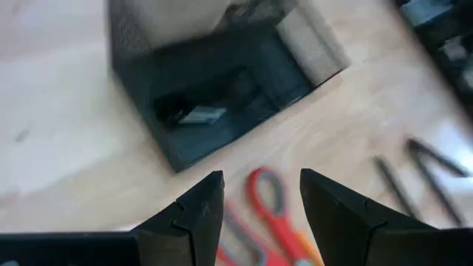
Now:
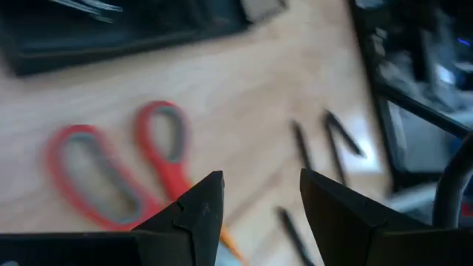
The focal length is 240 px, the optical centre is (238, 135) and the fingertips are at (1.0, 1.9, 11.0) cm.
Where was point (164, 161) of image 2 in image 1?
[273, 216]
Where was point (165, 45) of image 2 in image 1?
[255, 125]
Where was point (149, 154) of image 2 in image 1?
[261, 212]
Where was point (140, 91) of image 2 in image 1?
[245, 163]
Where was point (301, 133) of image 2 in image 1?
[387, 167]
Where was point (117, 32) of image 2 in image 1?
[224, 129]
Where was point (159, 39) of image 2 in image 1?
[250, 124]
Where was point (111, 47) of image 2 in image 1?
[224, 142]
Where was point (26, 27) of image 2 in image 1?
[179, 141]
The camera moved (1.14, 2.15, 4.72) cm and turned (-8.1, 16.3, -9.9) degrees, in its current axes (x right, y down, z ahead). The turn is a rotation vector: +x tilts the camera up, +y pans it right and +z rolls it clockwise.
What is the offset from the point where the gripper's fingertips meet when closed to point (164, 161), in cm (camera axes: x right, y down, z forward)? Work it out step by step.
Same point in image 1: (273, 216)
Lens distortion: small
Corrected for the turn = (273, 216) rotated by (8.1, -16.3, 9.9) degrees = (193, 179)
Shift in x = 193 - 164 = 29 px
Pixels from centre = 193 - 238 = -45 px
Depth = (focal length * move right - pixels from centre * move ahead) / shift = (240 * 1.14 - (-45) * 4.72) / 29 = (273.6 - (-212.4)) / 29 = 486 / 29 = 16.8 cm
Right of the camera = (x - centre x) * depth / focal length = (164 - 238) * 16.8 / 240 = -5.2 cm
Down from the camera = (y - centre y) * depth / focal length = (161 - 135) * 16.8 / 240 = 1.8 cm
Offset = (right, down, depth) - fingertips = (-5.2, 1.8, 16.8) - (1.0, 1.9, 11.0) = (-6.2, -0.1, 5.8) cm
Between the fingers? no
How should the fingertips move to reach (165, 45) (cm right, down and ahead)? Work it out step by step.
Same point in image 1: (255, 125)
Lens distortion: small
Corrected for the turn = (255, 125) rotated by (8.1, -16.3, 9.9) degrees = (190, 87)
Shift in y = 87 - 45 = 42 px
Pixels from centre = 87 - 135 = -48 px
Depth = (focal length * move down - pixels from centre * move ahead) / shift = (240 * 2.15 - (-48) * 4.72) / 42 = (516 - (-226.56)) / 42 = 742.56 / 42 = 17.7 cm
Right of the camera = (x - centre x) * depth / focal length = (165 - 238) * 17.7 / 240 = -5.4 cm
Down from the camera = (y - centre y) * depth / focal length = (45 - 135) * 17.7 / 240 = -6.6 cm
Offset = (right, down, depth) - fingertips = (-5.4, -6.6, 17.7) - (1.0, 1.9, 11.0) = (-6.4, -8.5, 6.7) cm
Between the fingers? no
